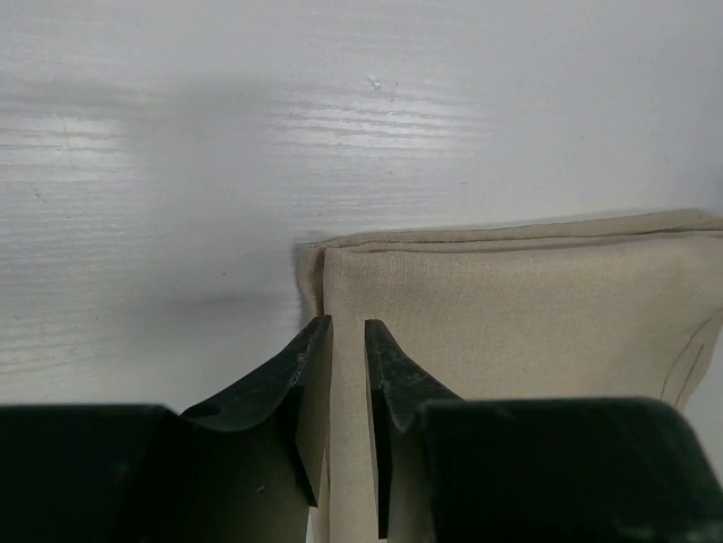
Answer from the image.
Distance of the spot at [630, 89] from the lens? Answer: 8.4 inches
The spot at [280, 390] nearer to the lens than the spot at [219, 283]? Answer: yes
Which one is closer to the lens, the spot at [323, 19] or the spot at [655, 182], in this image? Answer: the spot at [323, 19]
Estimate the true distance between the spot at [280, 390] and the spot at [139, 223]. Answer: 4.0 inches
